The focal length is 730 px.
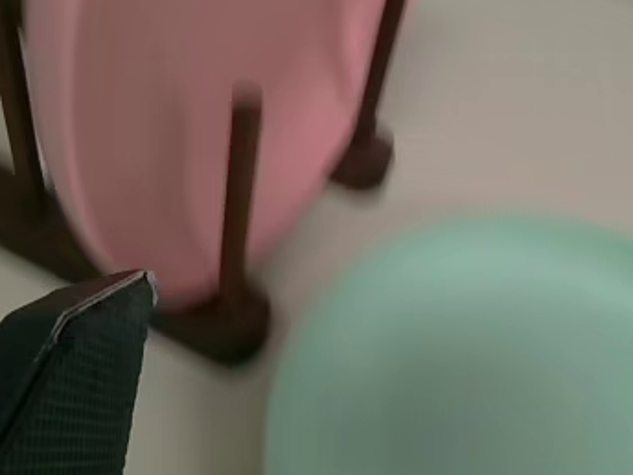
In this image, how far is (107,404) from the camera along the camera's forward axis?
85 mm

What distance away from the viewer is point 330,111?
26.7 cm

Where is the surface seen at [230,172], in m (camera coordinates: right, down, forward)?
(-0.022, -0.016, 0.186)

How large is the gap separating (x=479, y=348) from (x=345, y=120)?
9.9 cm

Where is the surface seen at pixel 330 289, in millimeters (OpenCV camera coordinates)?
(5, 18, 249)

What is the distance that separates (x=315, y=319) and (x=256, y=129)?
8.2cm

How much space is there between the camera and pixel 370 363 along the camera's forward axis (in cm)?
23.2

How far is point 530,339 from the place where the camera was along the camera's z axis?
0.248 metres

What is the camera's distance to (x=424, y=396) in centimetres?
22.8

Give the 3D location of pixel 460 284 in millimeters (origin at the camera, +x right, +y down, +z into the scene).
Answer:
(52, 17, 259)

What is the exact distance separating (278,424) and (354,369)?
1.25 inches

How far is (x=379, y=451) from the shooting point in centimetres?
21.3

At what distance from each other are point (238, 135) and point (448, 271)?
113mm

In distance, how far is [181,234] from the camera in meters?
0.196

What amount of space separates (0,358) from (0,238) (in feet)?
0.635

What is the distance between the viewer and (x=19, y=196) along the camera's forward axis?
25.1cm

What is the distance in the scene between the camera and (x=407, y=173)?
306 millimetres

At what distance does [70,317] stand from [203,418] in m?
0.145
